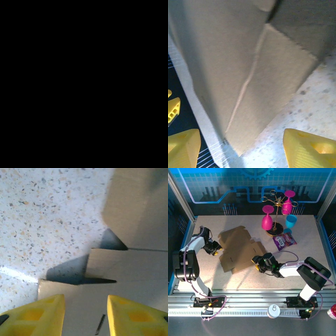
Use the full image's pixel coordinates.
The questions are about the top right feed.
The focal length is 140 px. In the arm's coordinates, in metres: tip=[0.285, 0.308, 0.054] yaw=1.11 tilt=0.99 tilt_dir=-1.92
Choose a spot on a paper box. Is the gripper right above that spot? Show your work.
Paper box: at (267, 91)
Going straight down, the gripper lands at: (284, 111)
Offset right in the picture: about -0.021 m
Offset up in the picture: about 0.009 m
Picture right, in the arm's axes = (cos(yaw), sin(yaw)) = (cos(1.11), sin(1.11)) = (0.445, 0.896)
Picture up, in the arm's axes = (-sin(yaw), cos(yaw)) = (-0.896, 0.445)
Move = offset right * picture right + offset up * picture up = -0.021 * (0.445, 0.896) + 0.009 * (-0.896, 0.445) = (-0.017, -0.015) m
Target = tip + move = (0.285, 0.308) + (-0.017, -0.015) = (0.268, 0.293) m
Length of the move = sqrt((-0.017)^2 + (-0.015)^2) = 0.023 m
Lined up (within 0.02 m)? 0.023 >= 0.02, so no
